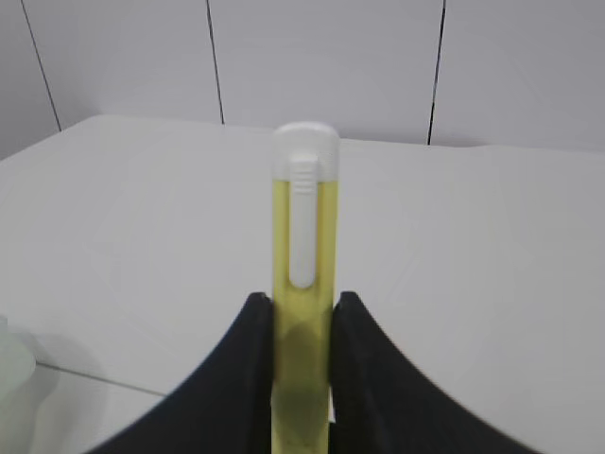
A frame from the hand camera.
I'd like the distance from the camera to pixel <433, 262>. 0.520 meters.
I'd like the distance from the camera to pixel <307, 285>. 0.103 meters.
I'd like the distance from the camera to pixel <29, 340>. 0.437 meters.
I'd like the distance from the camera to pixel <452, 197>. 0.653 meters.
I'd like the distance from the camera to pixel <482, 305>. 0.453 meters.
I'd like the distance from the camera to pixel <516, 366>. 0.382 meters.
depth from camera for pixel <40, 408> The depth is 0.370 meters.
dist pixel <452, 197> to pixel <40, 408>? Around 0.533 meters, point to point.
